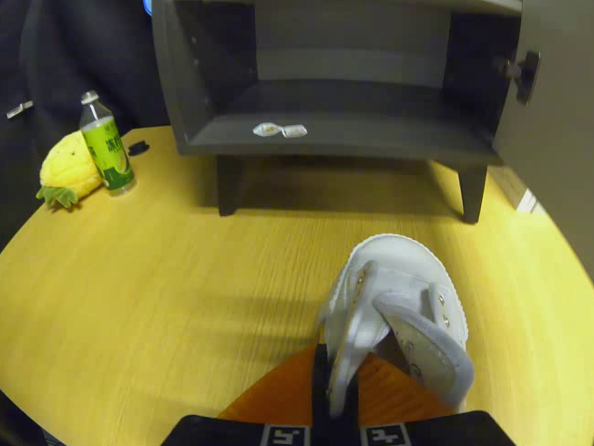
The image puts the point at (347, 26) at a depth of 40.8cm.
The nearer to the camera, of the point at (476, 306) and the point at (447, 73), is the point at (476, 306).
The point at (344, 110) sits 34.1cm from the camera.
